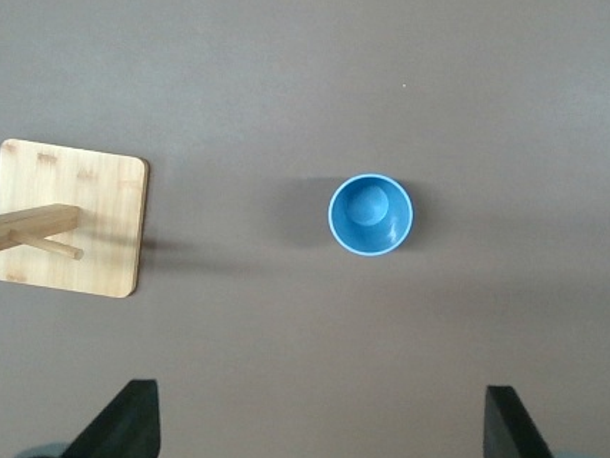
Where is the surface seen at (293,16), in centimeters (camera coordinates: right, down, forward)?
(-1.2, -23.3, 60.1)

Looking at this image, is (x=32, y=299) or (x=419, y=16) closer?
(x=419, y=16)

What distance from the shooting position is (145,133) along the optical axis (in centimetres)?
63.2

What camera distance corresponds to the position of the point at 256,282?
2.124ft

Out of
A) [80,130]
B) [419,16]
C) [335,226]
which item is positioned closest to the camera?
[335,226]

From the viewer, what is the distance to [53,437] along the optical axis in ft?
2.268

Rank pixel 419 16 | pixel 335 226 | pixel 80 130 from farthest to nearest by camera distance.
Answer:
pixel 80 130, pixel 419 16, pixel 335 226

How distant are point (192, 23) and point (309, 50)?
0.430 feet

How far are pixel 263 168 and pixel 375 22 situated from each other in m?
0.203

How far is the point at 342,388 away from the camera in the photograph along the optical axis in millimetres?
658

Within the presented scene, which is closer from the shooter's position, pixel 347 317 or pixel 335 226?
pixel 335 226

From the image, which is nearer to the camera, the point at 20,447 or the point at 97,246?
the point at 97,246

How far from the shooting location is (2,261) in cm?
65.4

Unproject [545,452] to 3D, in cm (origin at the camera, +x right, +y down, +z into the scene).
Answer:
(5.2, 4.8, 11.6)

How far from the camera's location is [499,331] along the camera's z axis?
2.082 ft

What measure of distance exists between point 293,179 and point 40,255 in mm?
296

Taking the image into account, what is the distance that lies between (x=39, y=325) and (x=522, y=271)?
0.562 m

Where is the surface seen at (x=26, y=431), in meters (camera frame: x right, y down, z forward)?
(-0.327, 0.238, 0.693)

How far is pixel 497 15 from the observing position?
22.97 inches

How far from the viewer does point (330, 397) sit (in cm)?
66.0

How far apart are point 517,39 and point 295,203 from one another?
1.014 ft

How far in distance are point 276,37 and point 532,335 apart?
1.473 feet

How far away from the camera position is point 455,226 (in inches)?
24.47
